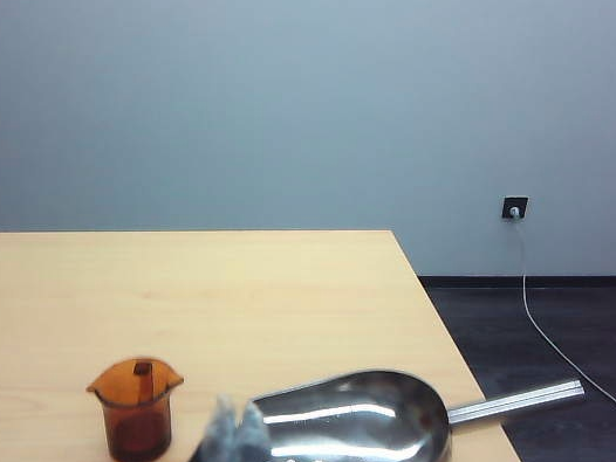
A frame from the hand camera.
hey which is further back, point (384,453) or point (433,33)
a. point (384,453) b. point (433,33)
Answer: b
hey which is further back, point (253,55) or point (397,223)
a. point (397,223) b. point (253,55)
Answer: a
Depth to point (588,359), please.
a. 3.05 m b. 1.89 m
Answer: b
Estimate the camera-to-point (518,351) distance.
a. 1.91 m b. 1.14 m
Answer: a
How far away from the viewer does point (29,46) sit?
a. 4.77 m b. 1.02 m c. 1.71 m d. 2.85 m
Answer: c
